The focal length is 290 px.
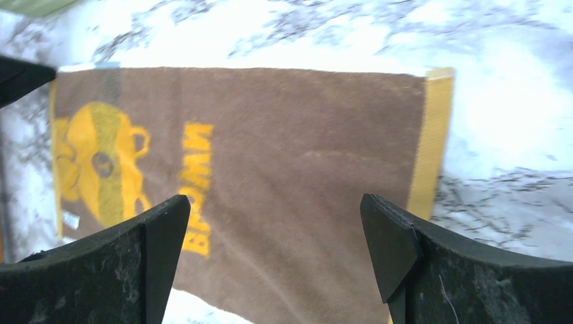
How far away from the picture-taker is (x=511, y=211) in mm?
178

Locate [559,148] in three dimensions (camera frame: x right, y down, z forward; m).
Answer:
(0.153, -0.009, 0.164)

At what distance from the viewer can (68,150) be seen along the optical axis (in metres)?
0.404

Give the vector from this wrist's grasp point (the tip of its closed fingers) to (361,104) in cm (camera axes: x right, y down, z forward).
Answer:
(6.0, -6.1, 6.4)

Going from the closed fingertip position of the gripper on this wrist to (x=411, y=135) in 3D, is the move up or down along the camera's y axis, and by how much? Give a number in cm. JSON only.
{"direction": "up", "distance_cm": 3.8}

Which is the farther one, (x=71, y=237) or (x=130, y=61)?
(x=71, y=237)

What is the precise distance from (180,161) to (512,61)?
28.4cm

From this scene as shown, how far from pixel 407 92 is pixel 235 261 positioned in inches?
8.44

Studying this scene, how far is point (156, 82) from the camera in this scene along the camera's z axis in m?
0.309

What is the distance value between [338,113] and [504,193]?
0.119m

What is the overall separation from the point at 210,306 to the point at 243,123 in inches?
7.81

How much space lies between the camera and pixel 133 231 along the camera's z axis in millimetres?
95

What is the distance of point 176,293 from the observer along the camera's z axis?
332 millimetres

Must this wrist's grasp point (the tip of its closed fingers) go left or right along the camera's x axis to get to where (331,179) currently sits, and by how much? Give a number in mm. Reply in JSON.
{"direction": "right", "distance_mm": 40}

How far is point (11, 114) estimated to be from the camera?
47.5cm

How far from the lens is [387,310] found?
221 millimetres

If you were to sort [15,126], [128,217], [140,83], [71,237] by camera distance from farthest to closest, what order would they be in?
1. [15,126]
2. [71,237]
3. [128,217]
4. [140,83]

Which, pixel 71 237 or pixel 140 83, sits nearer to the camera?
pixel 140 83

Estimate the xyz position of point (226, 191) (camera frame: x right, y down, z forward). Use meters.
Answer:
(-0.059, 0.026, 0.280)

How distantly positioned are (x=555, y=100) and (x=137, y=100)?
0.361 meters

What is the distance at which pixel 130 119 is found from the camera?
336 millimetres

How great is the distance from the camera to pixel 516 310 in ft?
0.180

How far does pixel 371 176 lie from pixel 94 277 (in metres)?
0.180

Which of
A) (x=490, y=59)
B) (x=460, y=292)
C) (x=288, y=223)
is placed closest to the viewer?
(x=460, y=292)

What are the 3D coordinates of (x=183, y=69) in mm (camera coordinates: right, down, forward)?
(-105, -94, 290)

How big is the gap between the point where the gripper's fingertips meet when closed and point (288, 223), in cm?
10.8

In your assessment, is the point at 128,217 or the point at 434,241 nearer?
the point at 434,241
